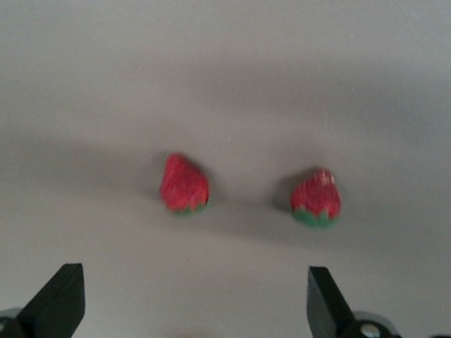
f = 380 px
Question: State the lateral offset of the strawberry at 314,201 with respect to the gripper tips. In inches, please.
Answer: Close to 2.6 in right.

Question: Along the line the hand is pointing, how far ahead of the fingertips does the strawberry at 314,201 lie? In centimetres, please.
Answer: 7.1 cm or so.

